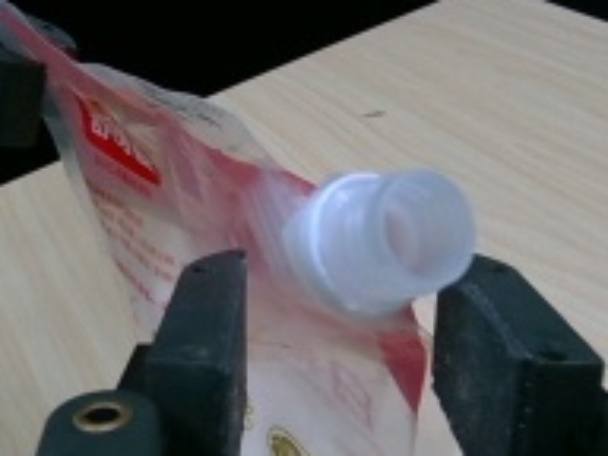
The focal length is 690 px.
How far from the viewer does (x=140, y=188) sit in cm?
16.7

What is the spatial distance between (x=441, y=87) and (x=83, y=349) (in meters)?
0.310

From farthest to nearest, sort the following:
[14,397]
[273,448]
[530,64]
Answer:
[530,64] > [14,397] > [273,448]

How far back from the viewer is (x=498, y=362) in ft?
0.248

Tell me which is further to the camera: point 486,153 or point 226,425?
point 486,153

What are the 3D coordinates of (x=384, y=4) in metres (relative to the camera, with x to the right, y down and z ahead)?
(0.184, -0.512, 1.616)

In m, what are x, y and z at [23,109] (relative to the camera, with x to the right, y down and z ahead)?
(-0.069, -0.029, 0.170)

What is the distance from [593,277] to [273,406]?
0.812ft

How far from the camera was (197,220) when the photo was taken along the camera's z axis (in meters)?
0.151

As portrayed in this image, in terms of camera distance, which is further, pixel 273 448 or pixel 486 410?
pixel 273 448

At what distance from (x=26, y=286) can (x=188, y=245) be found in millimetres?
265

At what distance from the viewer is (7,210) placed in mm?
447

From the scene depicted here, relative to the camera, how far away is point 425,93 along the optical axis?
49.8cm

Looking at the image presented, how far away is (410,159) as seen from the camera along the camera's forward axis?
43.9cm

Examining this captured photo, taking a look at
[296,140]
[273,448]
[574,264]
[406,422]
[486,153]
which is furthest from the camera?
[296,140]

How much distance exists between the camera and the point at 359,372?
13.0 centimetres

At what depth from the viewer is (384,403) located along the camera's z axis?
13.2 cm

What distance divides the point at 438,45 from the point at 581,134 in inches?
6.07

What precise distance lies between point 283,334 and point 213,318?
0.056m

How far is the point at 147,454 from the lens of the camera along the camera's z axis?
6.1 cm

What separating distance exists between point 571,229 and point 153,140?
0.930ft

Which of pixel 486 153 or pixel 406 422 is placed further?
pixel 486 153

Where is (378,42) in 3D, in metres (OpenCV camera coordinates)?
(0.060, -0.150, 0.569)
